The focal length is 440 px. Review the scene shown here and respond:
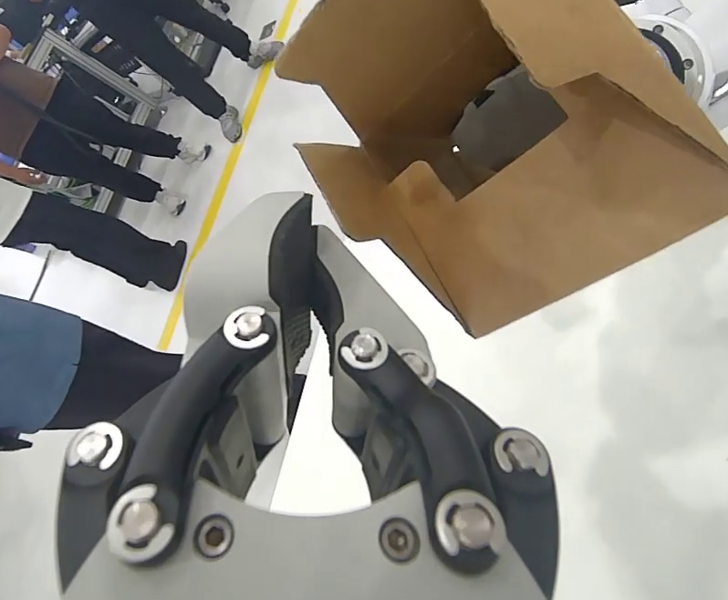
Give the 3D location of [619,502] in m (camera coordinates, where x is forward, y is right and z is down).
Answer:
(0.425, 0.222, 0.175)

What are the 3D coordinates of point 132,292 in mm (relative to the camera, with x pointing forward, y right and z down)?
(2335, -1300, -29)

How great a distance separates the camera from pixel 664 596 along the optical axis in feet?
1.283

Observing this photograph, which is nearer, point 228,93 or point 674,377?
point 674,377

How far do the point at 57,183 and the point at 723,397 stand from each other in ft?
10.627

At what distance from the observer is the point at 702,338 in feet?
1.370

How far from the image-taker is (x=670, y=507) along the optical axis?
0.404 m

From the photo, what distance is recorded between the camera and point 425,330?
573 mm

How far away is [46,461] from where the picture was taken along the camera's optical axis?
2.391 meters

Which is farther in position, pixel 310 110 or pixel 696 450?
pixel 310 110

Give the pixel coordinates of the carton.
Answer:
[559, 186]

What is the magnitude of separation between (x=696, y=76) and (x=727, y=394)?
27.3cm

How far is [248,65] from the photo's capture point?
90.25 inches

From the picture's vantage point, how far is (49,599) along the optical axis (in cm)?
202.2

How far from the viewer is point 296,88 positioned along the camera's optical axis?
6.550 feet

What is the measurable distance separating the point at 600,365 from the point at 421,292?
213 mm

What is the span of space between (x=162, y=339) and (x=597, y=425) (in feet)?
6.515

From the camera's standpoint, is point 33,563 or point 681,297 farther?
point 33,563
